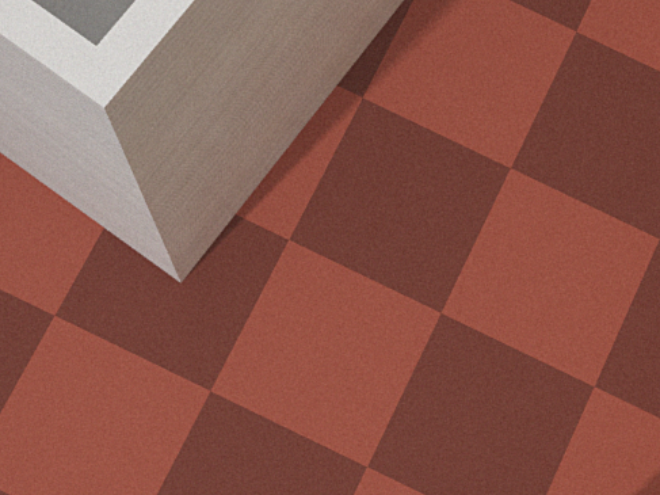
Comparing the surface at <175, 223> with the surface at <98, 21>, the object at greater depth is the surface at <98, 21>.
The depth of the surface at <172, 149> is 36 centimetres.
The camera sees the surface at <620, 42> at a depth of 48 centimetres.
